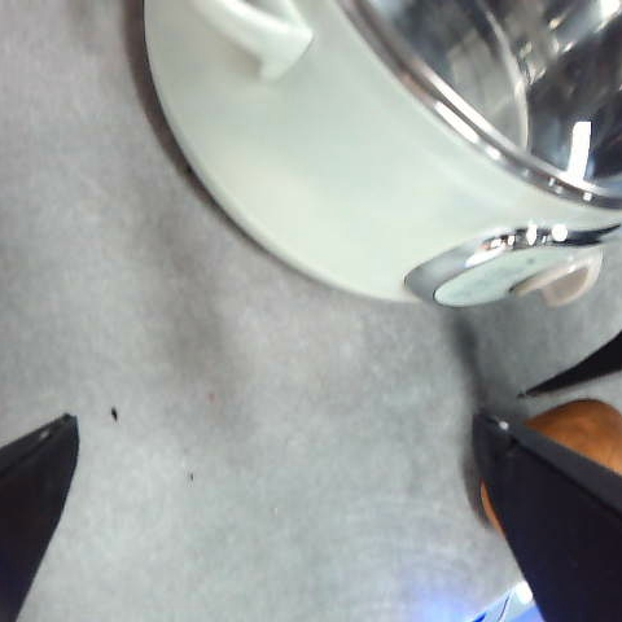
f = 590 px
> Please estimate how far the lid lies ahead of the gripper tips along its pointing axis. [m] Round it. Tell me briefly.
Approx. 0.24 m.
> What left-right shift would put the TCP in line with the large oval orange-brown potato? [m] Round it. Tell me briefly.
0.17 m to the right.
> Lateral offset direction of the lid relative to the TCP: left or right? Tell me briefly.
Right.
